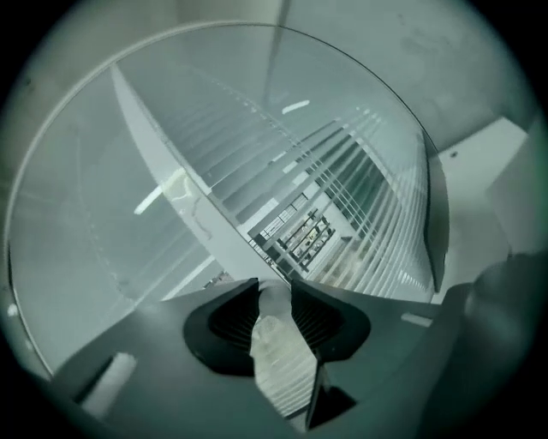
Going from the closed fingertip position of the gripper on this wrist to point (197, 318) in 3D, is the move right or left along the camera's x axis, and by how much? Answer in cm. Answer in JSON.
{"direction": "left", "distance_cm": 4.6}

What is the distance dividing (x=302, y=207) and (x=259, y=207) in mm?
62

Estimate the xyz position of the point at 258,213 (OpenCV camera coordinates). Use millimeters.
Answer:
(-21, -6, 163)

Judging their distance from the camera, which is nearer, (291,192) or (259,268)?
(259,268)

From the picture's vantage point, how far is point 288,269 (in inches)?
6.49

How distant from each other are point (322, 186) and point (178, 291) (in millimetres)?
246

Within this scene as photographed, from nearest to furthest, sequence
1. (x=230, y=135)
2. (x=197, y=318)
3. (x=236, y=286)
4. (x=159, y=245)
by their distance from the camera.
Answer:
(x=197, y=318) < (x=236, y=286) < (x=159, y=245) < (x=230, y=135)

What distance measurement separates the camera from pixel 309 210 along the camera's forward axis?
182 mm

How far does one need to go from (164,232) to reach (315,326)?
0.182 m

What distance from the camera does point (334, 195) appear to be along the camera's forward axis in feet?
0.657

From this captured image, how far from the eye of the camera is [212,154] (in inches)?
6.45

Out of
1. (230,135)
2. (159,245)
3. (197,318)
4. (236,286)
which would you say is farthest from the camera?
(230,135)

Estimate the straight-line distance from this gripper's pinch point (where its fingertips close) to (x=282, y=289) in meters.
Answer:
0.014

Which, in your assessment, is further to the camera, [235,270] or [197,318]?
[235,270]

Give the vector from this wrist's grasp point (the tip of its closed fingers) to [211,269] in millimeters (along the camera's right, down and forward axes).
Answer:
(-79, 6, 23)

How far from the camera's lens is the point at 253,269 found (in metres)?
0.114

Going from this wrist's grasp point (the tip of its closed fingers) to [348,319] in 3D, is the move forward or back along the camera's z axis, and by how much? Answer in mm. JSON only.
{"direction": "back", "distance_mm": 61}

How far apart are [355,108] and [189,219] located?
475 mm

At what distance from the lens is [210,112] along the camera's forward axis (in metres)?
0.176

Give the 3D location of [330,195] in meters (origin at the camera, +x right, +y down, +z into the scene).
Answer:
(0.089, -0.036, 0.197)

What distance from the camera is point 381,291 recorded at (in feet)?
0.610

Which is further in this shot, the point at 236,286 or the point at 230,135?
the point at 230,135

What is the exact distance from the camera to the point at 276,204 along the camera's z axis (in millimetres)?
170

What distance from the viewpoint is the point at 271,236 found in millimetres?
166

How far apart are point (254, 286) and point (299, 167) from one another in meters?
0.170

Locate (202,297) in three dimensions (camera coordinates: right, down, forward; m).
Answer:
(-0.046, 0.051, 0.069)

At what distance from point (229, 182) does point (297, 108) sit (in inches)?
8.33
